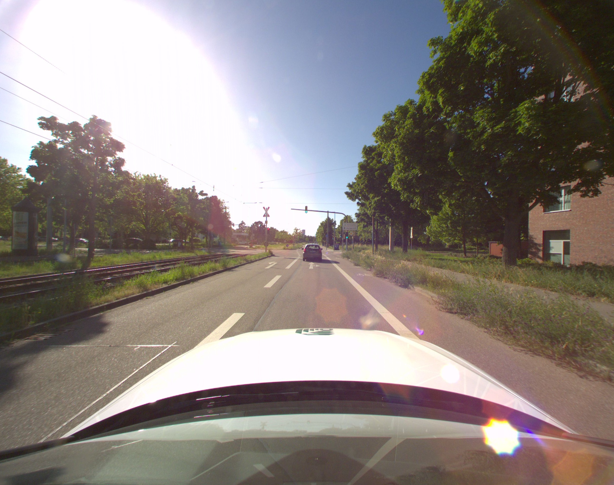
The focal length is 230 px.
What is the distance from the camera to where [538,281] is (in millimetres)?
7856

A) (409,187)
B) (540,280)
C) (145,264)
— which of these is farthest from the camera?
(145,264)

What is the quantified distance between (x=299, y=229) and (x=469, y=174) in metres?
61.4

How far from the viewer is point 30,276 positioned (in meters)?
10.1

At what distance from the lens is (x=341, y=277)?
33.9 ft

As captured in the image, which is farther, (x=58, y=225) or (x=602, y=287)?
(x=58, y=225)

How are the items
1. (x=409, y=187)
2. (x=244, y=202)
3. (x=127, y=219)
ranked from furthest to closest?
(x=127, y=219) → (x=244, y=202) → (x=409, y=187)

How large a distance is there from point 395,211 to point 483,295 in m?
14.7

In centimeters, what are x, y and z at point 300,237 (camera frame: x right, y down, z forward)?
(-327, -98, 7122)

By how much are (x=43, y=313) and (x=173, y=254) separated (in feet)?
66.9

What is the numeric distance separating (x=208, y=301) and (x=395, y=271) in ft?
22.8

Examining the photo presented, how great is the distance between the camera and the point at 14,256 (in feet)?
66.2

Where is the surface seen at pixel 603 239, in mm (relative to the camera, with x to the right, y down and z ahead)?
(22113, -99, 17377)

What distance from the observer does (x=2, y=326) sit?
152 inches

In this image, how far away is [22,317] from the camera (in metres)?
4.24

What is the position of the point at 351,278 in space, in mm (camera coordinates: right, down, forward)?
(1776, 1612, 10070)

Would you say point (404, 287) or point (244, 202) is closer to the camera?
point (404, 287)

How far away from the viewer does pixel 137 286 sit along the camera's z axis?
7058 mm

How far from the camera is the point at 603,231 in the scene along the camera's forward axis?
57.0 ft

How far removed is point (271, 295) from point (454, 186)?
41.1 feet

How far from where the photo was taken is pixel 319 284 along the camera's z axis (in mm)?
8559

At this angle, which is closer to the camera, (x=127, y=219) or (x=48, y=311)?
(x=48, y=311)

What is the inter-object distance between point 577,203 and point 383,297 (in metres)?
23.9
